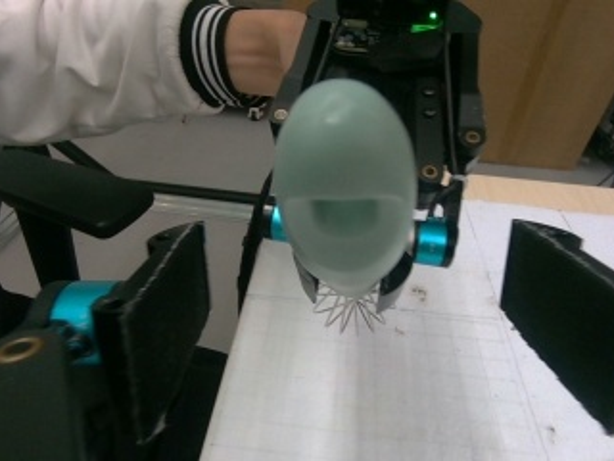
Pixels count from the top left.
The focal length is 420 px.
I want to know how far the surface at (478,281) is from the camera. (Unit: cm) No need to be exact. 44 cm.
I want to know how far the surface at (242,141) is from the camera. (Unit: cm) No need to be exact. 203 cm.
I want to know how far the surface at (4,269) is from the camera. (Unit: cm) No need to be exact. 134 cm.
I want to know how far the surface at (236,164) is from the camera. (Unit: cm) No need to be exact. 185 cm.
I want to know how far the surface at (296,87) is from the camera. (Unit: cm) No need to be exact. 17 cm.
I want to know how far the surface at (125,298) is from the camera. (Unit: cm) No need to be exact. 7 cm.
